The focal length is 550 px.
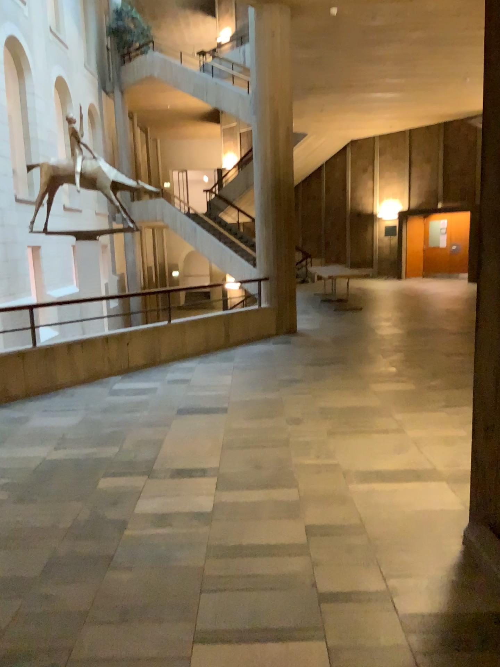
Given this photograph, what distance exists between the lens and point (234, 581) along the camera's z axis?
2463 millimetres

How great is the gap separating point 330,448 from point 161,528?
149 centimetres

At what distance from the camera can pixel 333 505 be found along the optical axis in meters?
3.13

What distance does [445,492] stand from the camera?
3242 millimetres

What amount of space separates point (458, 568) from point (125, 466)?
219 cm

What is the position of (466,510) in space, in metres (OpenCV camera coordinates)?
(1.15, 0.96, 2.96)

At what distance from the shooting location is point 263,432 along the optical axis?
171 inches

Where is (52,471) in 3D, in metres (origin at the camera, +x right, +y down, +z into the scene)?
(-1.33, 0.94, 3.71)

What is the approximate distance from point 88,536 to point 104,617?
68 cm

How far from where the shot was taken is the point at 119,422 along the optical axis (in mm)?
4676

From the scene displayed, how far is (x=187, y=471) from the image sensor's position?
365 centimetres

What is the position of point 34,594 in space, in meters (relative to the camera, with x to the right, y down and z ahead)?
(-0.95, 1.14, 2.42)

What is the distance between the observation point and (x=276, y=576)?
8.16 ft

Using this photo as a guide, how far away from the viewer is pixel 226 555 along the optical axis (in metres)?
2.67

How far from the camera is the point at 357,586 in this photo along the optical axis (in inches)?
94.7

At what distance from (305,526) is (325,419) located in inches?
68.9
